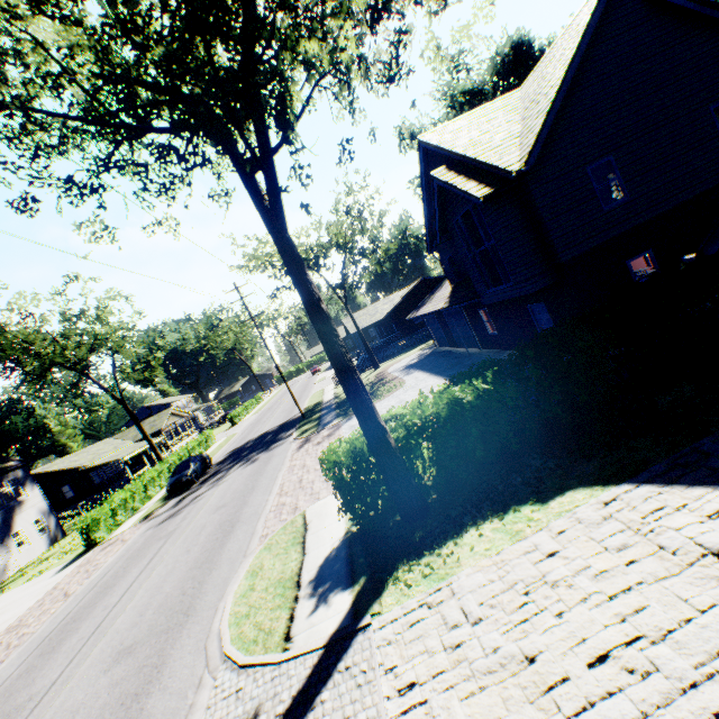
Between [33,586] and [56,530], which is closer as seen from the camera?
[33,586]

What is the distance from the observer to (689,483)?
19.1ft

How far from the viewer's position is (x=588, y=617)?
462cm

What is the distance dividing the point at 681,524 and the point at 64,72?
46.8 feet

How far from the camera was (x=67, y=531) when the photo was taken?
31.5 meters

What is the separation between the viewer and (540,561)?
18.9ft

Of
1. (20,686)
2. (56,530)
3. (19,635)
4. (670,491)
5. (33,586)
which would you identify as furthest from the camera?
(56,530)

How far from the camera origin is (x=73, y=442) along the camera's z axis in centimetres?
6769

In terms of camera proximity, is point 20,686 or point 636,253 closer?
point 20,686

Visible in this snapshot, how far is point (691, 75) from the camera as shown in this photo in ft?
40.8

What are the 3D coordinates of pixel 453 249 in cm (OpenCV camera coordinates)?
(518, -605, 1986)

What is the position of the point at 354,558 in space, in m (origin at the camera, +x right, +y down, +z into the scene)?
(-0.11, 4.43, 7.99)

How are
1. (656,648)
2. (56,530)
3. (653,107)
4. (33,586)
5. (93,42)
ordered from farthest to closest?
(56,530) > (33,586) > (653,107) > (93,42) > (656,648)

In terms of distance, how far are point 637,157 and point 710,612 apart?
46.2 ft

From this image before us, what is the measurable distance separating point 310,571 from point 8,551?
31.3 metres

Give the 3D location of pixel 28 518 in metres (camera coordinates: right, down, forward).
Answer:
(-26.14, 12.56, 28.41)

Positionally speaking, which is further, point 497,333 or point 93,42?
point 497,333

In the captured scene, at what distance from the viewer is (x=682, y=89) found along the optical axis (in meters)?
12.4

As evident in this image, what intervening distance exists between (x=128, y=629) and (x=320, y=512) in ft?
19.8

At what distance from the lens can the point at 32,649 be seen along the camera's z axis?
38.5 ft

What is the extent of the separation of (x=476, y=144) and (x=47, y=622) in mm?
24443

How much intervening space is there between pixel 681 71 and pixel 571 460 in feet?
47.6

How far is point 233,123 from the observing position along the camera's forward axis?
273 inches
